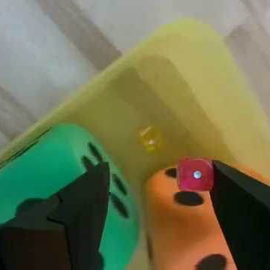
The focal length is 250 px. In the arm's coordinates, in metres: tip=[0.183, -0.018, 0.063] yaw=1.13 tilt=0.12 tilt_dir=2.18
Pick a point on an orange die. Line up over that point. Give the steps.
Orange die: pixel (184, 224)
Where the gripper would land: (149, 132)
Gap right in the image: about 0.012 m
Gap up in the image: about -0.032 m
Image right, in the arm's axes = (cos(yaw), sin(yaw)) = (cos(1.13), sin(1.13)) = (0.427, 0.904)
Image up, in the arm's axes = (-sin(yaw), cos(yaw)) = (-0.904, 0.427)
Move = gap right * image right + gap up * image up = 0.012 * (0.427, 0.904) + (-0.032) * (-0.904, 0.427) = (0.034, -0.003) m
New position = tip + move = (0.183, -0.018) + (0.034, -0.003) = (0.217, -0.021) m
Length of the move = sqrt(0.034^2 + (-0.003)^2) = 0.034 m
Lined up before the move (within 0.02 m)? 0.034 >= 0.02, so no
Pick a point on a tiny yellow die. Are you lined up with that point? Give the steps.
Tiny yellow die: pixel (148, 139)
Where the gripper would land: (149, 132)
Gap right in the image: about -0.001 m
Gap up in the image: about -0.006 m
Image right, in the arm's axes = (cos(yaw), sin(yaw)) = (cos(1.13), sin(1.13)) = (0.427, 0.904)
Image up, in the arm's axes = (-sin(yaw), cos(yaw)) = (-0.904, 0.427)
Move = gap right * image right + gap up * image up = -0.001 * (0.427, 0.904) + (-0.006) * (-0.904, 0.427) = (0.005, -0.003) m
New position = tip + move = (0.183, -0.018) + (0.005, -0.003) = (0.188, -0.021) m
Length of the move = sqrt(0.005^2 + (-0.003)^2) = 0.006 m
Lined up (within 0.02 m)? 0.006 < 0.02, so yes
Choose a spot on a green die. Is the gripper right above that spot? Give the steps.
Green die: pixel (31, 180)
Where the gripper would land: (149, 132)
Gap right in the image: about -0.060 m
Gap up in the image: about -0.002 m
Image right, in the arm's axes = (cos(yaw), sin(yaw)) = (cos(1.13), sin(1.13)) = (0.427, 0.904)
Image up, in the arm's axes = (-sin(yaw), cos(yaw)) = (-0.904, 0.427)
Move = gap right * image right + gap up * image up = -0.060 * (0.427, 0.904) + (-0.002) * (-0.904, 0.427) = (-0.024, -0.055) m
New position = tip + move = (0.183, -0.018) + (-0.024, -0.055) = (0.159, -0.073) m
Length of the move = sqrt((-0.024)^2 + (-0.055)^2) = 0.060 m
Lined up (within 0.02 m)? 0.060 >= 0.02, so no
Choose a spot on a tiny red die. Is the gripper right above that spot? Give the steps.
Tiny red die: pixel (194, 174)
Where the gripper would land: (149, 132)
Gap right in the image: about 0.011 m
Gap up in the image: about 0.004 m
Image right, in the arm's axes = (cos(yaw), sin(yaw)) = (cos(1.13), sin(1.13)) = (0.427, 0.904)
Image up, in the arm's axes = (-sin(yaw), cos(yaw)) = (-0.904, 0.427)
Move = gap right * image right + gap up * image up = 0.011 * (0.427, 0.904) + 0.004 * (-0.904, 0.427) = (0.001, 0.012) m
New position = tip + move = (0.183, -0.018) + (0.001, 0.012) = (0.184, -0.006) m
Length of the move = sqrt(0.001^2 + 0.012^2) = 0.012 m
Lined up (within 0.02 m)? 0.012 < 0.02, so yes
